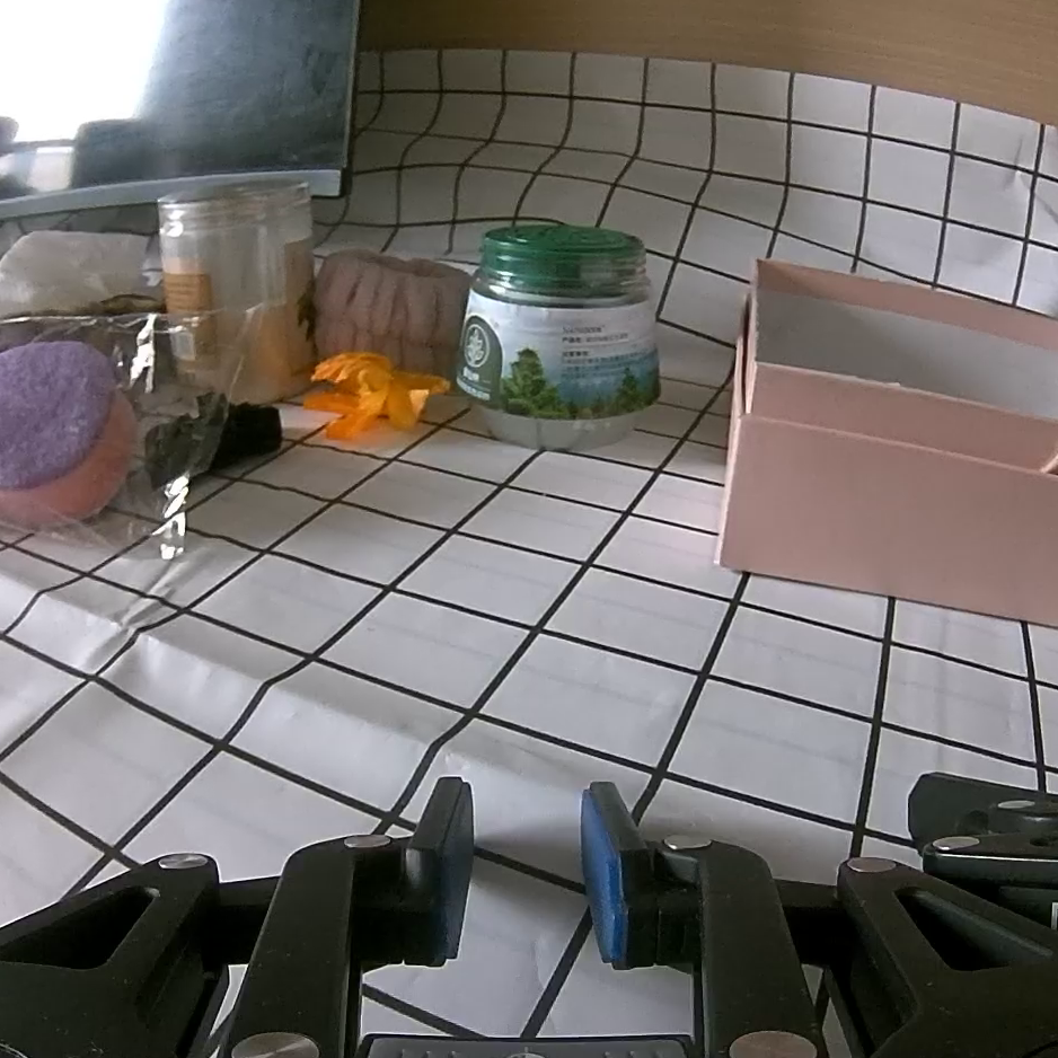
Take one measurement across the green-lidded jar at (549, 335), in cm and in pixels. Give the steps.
Physical size ≈ 7.9 cm
Edges: (461, 333), (655, 339)
Apparent size = √((655 - 461)² + (339 - 333)²) = 194 px
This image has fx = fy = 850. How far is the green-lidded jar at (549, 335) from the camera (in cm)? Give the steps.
Distance = focal length · physical size / apparent size = 850 · 7.9 / 194 = 34.6 cm
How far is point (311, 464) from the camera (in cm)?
33.3
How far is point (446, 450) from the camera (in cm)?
34.5
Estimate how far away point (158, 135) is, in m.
0.447
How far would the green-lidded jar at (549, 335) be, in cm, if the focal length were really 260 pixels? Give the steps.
Distance = focal length · physical size / apparent size = 260 · 7.9 / 194 = 10.6 cm
